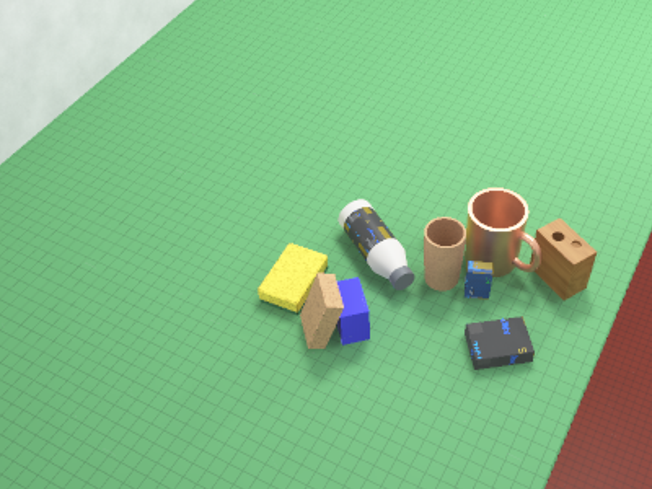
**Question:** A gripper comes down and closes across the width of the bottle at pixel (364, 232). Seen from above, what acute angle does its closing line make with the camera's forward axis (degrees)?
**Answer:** 63°

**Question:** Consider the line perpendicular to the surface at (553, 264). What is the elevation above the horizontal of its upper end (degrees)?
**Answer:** 0°

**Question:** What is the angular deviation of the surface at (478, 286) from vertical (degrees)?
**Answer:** 0°

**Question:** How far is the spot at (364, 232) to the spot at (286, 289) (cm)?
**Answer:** 13 centimetres

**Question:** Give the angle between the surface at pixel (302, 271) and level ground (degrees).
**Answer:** 0°

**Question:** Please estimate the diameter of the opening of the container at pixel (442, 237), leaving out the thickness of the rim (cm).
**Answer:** 5 centimetres

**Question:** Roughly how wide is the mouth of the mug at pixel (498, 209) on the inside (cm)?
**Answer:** 7 centimetres

